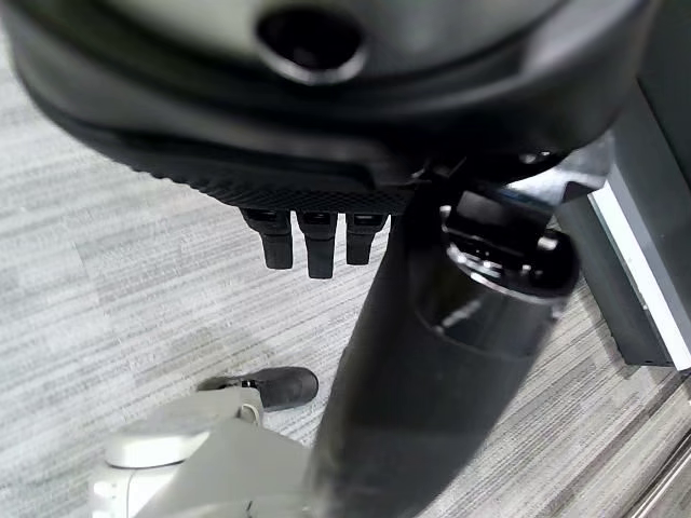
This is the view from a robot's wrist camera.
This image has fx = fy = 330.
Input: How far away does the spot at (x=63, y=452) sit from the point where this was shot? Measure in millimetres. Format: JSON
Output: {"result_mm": 468}
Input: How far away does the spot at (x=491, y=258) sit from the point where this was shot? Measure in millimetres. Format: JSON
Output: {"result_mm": 72}
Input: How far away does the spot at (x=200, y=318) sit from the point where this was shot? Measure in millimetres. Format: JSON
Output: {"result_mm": 544}
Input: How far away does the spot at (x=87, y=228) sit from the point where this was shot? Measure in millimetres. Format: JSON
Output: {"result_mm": 522}
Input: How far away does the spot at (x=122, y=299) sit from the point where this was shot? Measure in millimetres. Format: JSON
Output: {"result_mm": 519}
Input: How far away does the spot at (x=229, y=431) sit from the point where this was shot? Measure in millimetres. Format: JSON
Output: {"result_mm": 209}
